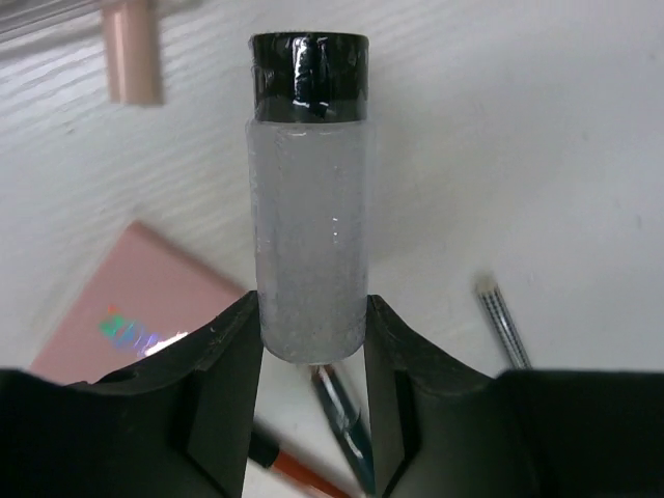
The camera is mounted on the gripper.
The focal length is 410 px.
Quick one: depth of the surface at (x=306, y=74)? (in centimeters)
Approximately 9.1 cm.
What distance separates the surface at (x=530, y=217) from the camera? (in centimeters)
I'd say 16.5 cm.
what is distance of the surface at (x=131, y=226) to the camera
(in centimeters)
I'd say 14.3 cm.
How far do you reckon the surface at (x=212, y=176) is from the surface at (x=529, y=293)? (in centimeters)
My estimate is 14.2 cm.
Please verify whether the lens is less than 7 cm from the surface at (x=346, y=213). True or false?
False
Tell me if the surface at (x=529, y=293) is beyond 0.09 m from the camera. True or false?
True
